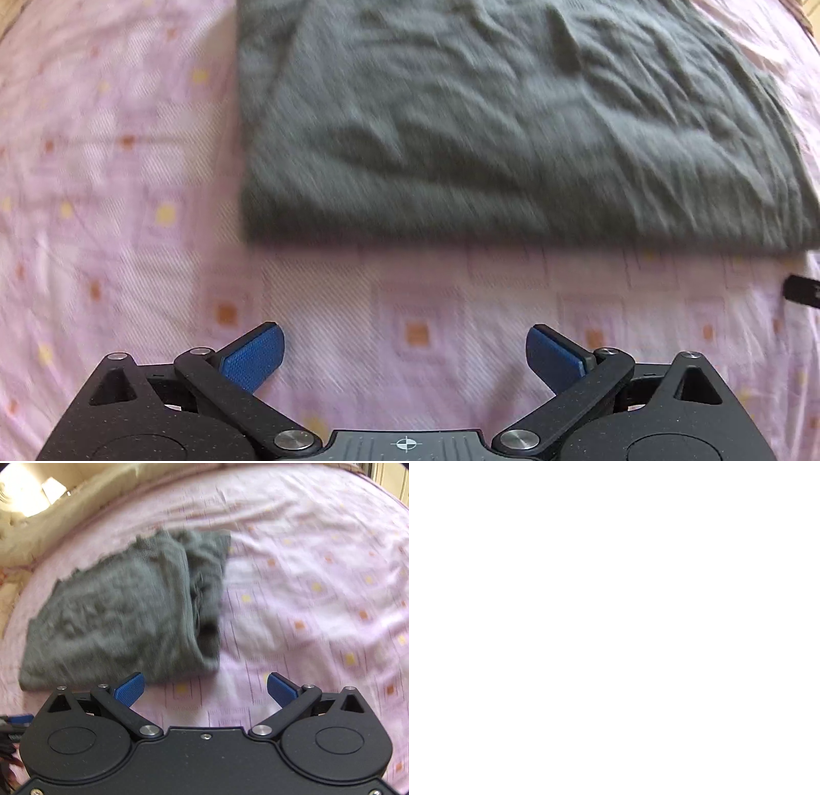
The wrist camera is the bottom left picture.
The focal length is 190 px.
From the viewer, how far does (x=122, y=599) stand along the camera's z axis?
0.740 feet

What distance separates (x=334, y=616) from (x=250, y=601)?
92 millimetres

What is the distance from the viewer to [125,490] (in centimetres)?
48.5

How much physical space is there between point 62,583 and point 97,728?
42.5cm

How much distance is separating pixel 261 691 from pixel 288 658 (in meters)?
0.04

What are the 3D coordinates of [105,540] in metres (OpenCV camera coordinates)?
(-0.253, -0.225, 0.387)

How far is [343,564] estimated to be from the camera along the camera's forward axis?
0.19 metres

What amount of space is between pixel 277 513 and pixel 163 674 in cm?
29.5

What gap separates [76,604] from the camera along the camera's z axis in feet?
0.86

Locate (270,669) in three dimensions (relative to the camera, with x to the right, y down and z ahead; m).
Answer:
(0.057, 0.034, 0.163)

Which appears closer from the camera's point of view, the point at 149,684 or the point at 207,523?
the point at 149,684

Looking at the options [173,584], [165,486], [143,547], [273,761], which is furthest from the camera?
[165,486]

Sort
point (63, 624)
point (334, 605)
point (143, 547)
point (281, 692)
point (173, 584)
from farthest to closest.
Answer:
point (143, 547) → point (63, 624) → point (173, 584) → point (334, 605) → point (281, 692)

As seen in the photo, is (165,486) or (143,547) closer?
(143,547)

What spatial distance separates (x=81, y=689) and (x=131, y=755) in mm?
215

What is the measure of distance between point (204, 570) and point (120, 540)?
10.39 inches

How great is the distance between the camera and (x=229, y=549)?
0.801 ft

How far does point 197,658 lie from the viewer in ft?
0.56

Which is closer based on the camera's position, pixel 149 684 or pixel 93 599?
pixel 149 684

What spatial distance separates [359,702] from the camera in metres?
0.06

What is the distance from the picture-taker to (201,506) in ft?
1.06

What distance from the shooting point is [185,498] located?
1.227 feet

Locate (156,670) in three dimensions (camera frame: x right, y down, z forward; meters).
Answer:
(-0.050, 0.039, 0.183)
